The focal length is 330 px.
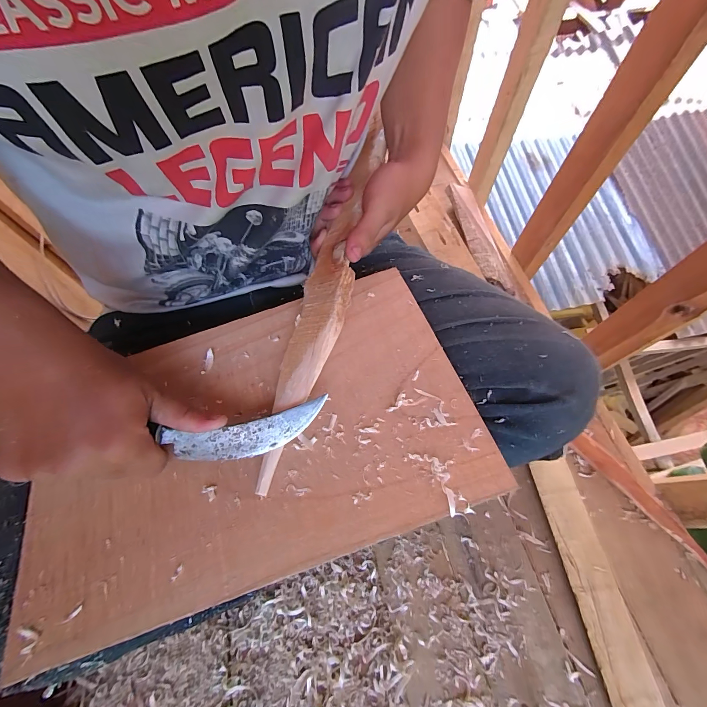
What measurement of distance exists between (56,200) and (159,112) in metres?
0.159

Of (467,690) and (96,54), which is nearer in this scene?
(96,54)

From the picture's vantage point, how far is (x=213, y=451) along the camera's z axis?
0.742 feet

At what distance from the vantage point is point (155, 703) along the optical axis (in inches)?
13.59

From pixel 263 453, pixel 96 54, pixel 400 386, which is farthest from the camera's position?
pixel 400 386

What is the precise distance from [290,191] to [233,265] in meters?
0.088

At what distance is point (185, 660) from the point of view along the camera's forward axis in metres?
0.360

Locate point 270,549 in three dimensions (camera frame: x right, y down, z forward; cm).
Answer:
(-5.3, 12.5, 20.9)

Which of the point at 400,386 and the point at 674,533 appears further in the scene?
the point at 674,533

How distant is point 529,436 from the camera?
255mm

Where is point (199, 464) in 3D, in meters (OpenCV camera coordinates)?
(-0.111, 0.080, 0.238)

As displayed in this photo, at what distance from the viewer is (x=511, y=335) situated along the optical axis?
26.9cm

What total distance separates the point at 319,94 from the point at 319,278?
0.124m

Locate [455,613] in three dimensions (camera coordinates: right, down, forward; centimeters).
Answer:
(11.6, 29.6, 37.4)

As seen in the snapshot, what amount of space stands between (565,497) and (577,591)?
9.7 cm

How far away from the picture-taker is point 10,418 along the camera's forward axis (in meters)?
0.190

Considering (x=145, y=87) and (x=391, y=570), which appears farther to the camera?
(x=391, y=570)

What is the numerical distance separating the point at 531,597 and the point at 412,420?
313 millimetres

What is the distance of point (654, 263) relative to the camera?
1485 millimetres

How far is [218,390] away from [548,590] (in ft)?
1.406

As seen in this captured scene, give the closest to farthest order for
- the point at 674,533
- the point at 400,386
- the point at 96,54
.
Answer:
the point at 96,54
the point at 400,386
the point at 674,533

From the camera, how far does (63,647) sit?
19.5 centimetres

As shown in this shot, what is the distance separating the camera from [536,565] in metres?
0.392
